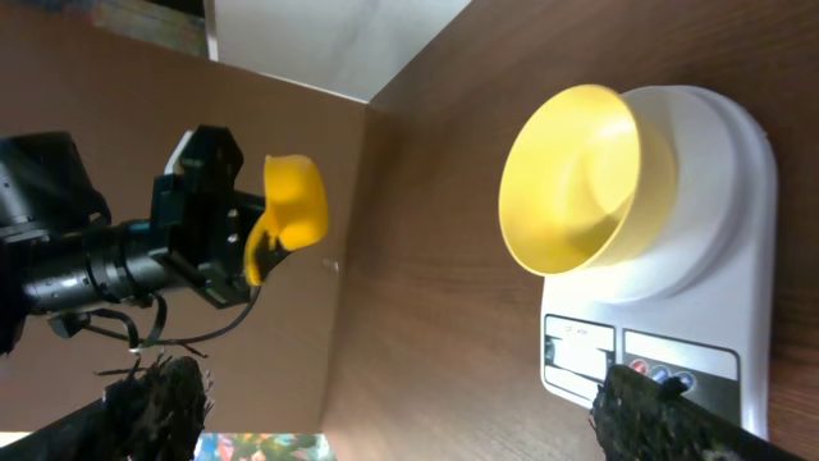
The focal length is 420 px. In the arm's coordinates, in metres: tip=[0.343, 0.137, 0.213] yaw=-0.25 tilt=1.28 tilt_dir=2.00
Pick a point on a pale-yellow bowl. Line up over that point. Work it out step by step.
Pale-yellow bowl: pixel (590, 172)
Going straight down, the gripper lands: right of the picture
Gap right in the picture ≈ -0.081 m
Gap up in the picture ≈ 0.150 m
Picture right, in the arm's axes = (cos(yaw), sin(yaw)) = (cos(-0.25), sin(-0.25)) = (0.969, -0.247)
Picture up, in the arm's axes = (-sin(yaw), cos(yaw)) = (0.247, 0.969)
Move = gap right · picture right + gap up · picture up = -0.081 · (0.969, -0.247) + 0.150 · (0.247, 0.969) = (-0.041, 0.165) m
New position = tip + move = (0.343, 0.137) + (-0.041, 0.165) = (0.302, 0.302) m
Distance to move = √((-0.041)² + 0.165²) = 0.170 m
Lined up already (within 0.02 m)? 0.170 ≥ 0.02, so no
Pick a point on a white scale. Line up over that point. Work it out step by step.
White scale: pixel (663, 313)
Going straight down, the gripper lands: right of the picture
Gap right in the picture ≈ -0.065 m
Gap up in the picture ≈ 0.048 m
Picture right, in the arm's axes = (cos(yaw), sin(yaw)) = (cos(-0.25), sin(-0.25)) = (0.969, -0.247)
Picture up, in the arm's axes = (-sin(yaw), cos(yaw)) = (0.247, 0.969)
Move = gap right · picture right + gap up · picture up = -0.065 · (0.969, -0.247) + 0.048 · (0.247, 0.969) = (-0.051, 0.063) m
New position = tip + move = (0.343, 0.137) + (-0.051, 0.063) = (0.292, 0.200) m
Distance to move = √((-0.051)² + 0.063²) = 0.081 m
Lined up already (within 0.02 m)? 0.081 ≥ 0.02, so no
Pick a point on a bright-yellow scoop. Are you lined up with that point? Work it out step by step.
Bright-yellow scoop: pixel (291, 222)
Going straight down, the gripper lands: right of the picture
Gap right in the picture ≈ -0.166 m
Gap up in the picture ≈ 0.108 m
Picture right, in the arm's axes = (cos(yaw), sin(yaw)) = (cos(-0.25), sin(-0.25)) = (0.969, -0.247)
Picture up, in the arm's axes = (-sin(yaw), cos(yaw)) = (0.247, 0.969)
Move = gap right · picture right + gap up · picture up = -0.166 · (0.969, -0.247) + 0.108 · (0.247, 0.969) = (-0.134, 0.146) m
New position = tip + move = (0.343, 0.137) + (-0.134, 0.146) = (0.209, 0.283) m
Distance to move = √((-0.134)² + 0.146²) = 0.198 m
Lined up (within 0.02 m)? 0.198 ≥ 0.02, so no
